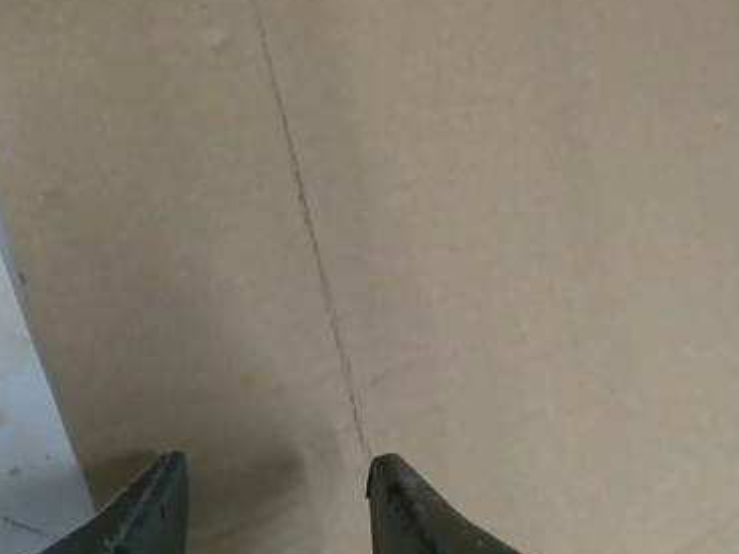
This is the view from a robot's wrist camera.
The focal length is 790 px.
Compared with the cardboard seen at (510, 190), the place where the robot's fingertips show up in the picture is lower.
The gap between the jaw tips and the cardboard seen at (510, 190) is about 9 cm.
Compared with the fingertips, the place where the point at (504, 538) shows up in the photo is lower.
